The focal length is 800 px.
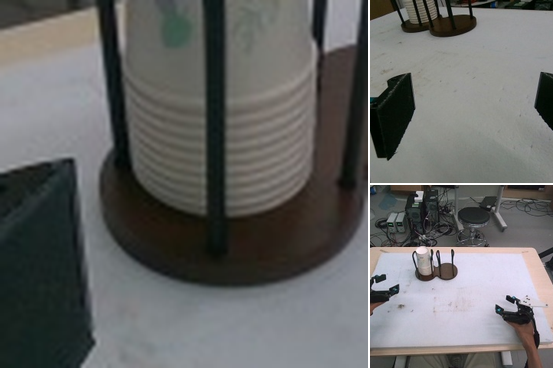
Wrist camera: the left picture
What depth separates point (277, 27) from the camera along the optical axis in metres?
0.265

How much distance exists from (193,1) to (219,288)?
0.101 m

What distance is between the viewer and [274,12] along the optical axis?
0.262 m

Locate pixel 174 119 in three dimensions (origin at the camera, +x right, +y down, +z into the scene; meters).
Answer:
(-0.002, -0.022, 0.284)

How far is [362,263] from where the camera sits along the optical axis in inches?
11.67

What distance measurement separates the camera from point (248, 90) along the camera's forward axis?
0.273 metres

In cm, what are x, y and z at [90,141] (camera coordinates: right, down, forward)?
(-3.9, -1.9, 36.5)

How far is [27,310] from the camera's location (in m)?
0.089

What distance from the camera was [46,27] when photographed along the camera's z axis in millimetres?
493

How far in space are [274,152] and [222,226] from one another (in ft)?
0.112

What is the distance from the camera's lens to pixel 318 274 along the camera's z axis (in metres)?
0.293

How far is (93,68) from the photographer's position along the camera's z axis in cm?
41.5

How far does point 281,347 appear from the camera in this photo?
26.6 cm

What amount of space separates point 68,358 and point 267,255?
0.643ft

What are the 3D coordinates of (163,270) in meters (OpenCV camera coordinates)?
(-0.006, 0.031, 0.294)

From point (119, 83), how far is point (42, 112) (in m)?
0.089
